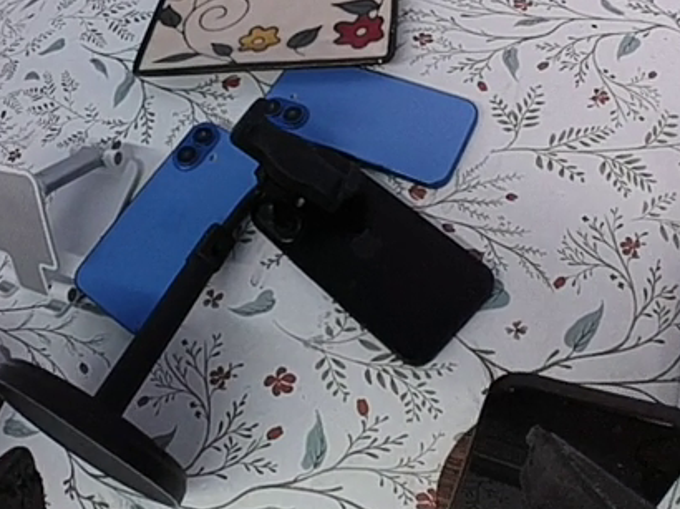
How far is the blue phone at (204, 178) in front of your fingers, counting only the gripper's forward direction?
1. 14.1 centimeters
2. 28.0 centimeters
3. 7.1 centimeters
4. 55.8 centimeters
2.
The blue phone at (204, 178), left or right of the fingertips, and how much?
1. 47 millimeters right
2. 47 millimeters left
2.
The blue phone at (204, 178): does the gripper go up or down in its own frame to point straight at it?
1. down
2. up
1.
